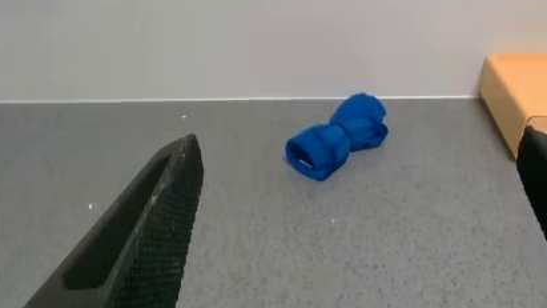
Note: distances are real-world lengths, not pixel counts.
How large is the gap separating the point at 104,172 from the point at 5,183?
134 millimetres

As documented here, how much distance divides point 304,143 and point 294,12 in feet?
0.811

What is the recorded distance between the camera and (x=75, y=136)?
743 mm

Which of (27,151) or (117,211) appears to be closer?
(117,211)

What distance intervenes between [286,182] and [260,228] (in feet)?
0.306

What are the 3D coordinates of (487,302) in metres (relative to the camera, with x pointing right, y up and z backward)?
(0.213, -0.147, -0.400)

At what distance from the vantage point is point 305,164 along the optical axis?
0.603 m

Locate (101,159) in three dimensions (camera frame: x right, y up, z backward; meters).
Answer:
(-0.253, -0.008, -0.677)

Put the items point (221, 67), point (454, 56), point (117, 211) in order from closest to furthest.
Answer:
point (117, 211)
point (454, 56)
point (221, 67)

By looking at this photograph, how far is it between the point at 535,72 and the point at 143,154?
625 millimetres

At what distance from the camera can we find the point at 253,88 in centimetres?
78.8

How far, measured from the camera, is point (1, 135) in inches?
30.22

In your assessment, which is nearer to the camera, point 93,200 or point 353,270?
point 353,270

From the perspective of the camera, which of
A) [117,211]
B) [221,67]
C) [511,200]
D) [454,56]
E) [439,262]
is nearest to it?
[117,211]

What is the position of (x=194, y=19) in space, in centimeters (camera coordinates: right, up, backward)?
(-12.6, 22.1, -73.3)

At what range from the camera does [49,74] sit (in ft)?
2.704

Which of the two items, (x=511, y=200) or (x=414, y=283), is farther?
(x=511, y=200)

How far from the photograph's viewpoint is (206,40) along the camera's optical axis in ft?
2.463

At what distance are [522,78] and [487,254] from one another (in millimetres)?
326

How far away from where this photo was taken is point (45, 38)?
2.577 feet

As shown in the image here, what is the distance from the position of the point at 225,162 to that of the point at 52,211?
0.230 meters

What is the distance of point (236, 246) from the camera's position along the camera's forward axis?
1.645ft

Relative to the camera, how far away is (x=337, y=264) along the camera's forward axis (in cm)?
46.1
